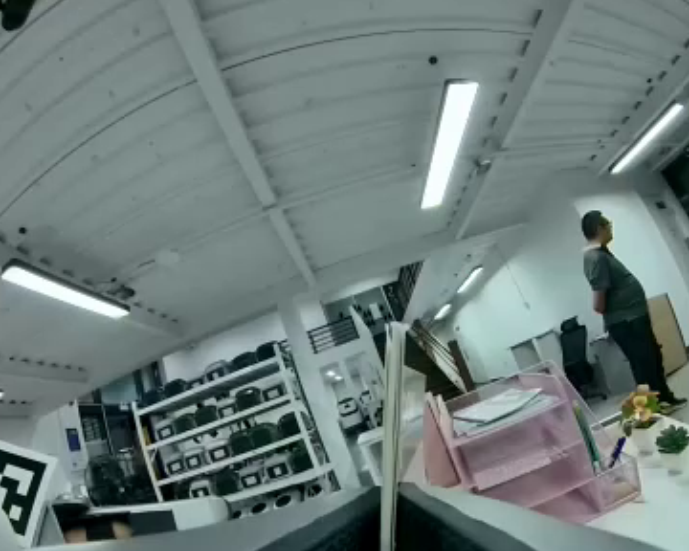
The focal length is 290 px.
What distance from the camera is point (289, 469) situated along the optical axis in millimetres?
2677

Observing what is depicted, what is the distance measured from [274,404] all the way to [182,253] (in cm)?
179.7

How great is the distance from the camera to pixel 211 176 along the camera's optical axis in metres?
2.075

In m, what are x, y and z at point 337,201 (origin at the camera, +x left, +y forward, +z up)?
(0.070, 2.805, 0.699)

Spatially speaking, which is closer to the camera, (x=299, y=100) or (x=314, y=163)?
(x=299, y=100)

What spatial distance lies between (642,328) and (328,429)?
3.198m

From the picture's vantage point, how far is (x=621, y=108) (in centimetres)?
219.8

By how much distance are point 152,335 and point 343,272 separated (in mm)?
2736

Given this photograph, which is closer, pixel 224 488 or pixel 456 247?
pixel 224 488

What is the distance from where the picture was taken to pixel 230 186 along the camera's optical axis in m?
2.221

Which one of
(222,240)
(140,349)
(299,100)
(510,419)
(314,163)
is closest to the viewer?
(510,419)

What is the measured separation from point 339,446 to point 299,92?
10.778 feet

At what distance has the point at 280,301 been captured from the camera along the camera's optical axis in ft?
12.108

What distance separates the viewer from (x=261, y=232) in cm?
283.1

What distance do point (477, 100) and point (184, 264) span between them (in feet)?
9.727

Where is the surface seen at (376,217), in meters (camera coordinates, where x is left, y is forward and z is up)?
(-0.336, 3.226, 0.648)

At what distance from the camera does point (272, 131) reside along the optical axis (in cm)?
193.0

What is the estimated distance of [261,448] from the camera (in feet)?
8.857

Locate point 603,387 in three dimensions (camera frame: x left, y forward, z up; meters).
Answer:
(-2.990, 2.346, -1.172)

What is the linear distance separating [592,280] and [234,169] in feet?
8.771

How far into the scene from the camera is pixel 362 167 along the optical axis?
8.179 feet

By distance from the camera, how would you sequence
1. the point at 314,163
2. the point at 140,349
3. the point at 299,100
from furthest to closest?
the point at 140,349 → the point at 314,163 → the point at 299,100

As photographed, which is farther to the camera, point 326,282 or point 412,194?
point 326,282
